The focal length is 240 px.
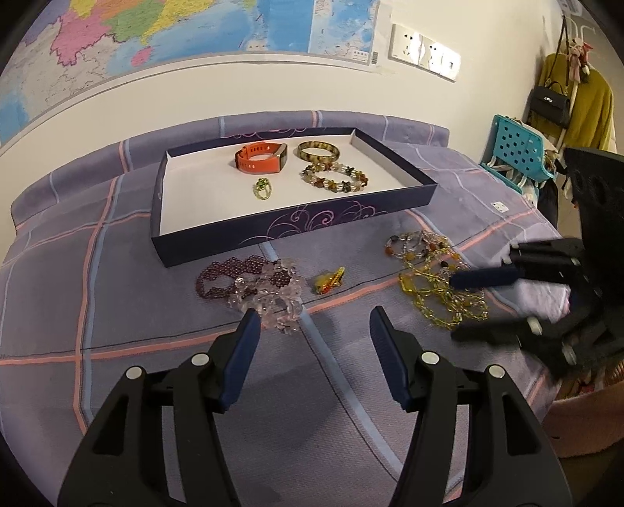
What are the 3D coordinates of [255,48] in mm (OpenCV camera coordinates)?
(-92, -320, 269)

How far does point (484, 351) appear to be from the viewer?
13.6 cm

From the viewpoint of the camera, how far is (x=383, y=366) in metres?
0.09

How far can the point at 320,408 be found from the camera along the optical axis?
0.11 m

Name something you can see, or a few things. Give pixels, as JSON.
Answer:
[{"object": "purple-and-clear bead bracelets", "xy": [252, 283]}]

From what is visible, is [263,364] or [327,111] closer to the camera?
[263,364]

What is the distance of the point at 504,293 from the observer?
0.18 m

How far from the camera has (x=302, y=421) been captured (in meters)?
0.10

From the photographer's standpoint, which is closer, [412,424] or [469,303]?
[412,424]

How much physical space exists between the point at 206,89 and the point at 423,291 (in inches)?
15.69

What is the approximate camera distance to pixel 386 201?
22.8 cm

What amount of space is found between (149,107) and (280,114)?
0.22 metres

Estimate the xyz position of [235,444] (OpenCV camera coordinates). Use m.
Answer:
(-0.040, 0.099, 0.088)

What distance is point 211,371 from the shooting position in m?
0.07

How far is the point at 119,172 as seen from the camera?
0.27m

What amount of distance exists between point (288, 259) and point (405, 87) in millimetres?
497

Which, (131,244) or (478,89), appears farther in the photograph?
(478,89)

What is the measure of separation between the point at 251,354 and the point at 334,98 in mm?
448
